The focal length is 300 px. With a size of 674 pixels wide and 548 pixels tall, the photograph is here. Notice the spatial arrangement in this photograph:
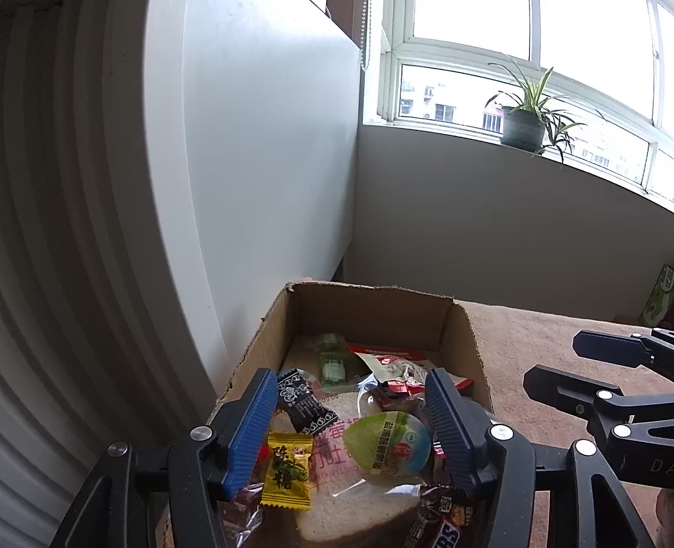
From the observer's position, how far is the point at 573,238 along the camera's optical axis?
2.222 feet

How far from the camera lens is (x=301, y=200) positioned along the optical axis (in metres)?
0.42

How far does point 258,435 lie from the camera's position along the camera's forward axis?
0.09 meters

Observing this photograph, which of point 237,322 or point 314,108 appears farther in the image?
point 314,108

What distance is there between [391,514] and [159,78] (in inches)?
10.68

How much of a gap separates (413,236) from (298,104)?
0.55 meters

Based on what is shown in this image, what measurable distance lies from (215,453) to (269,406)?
0.04 meters

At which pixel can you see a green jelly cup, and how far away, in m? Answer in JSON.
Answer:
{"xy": [389, 443], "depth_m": 0.150}

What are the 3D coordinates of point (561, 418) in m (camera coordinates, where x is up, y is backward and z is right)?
(-0.136, -0.209, 0.218)

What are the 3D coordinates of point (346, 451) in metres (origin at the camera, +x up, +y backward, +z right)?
(-0.107, -0.161, 0.005)

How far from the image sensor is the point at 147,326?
206 mm

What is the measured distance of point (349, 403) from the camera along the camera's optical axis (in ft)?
0.63

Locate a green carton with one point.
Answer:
(668, 288)

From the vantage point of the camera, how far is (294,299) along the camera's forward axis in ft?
0.97

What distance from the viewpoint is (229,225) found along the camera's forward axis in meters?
0.24

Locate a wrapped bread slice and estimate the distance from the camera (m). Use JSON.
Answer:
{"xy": [352, 525], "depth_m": 0.121}

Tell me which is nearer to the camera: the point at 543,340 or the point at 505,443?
the point at 505,443

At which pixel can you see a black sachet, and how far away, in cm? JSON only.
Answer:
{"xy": [303, 401], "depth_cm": 18.5}

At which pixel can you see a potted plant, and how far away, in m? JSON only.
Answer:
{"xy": [525, 120], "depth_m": 0.636}

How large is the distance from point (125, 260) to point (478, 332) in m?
0.35

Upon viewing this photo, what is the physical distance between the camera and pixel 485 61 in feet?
3.49

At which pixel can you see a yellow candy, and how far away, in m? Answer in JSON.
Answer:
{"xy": [288, 470], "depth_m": 0.143}
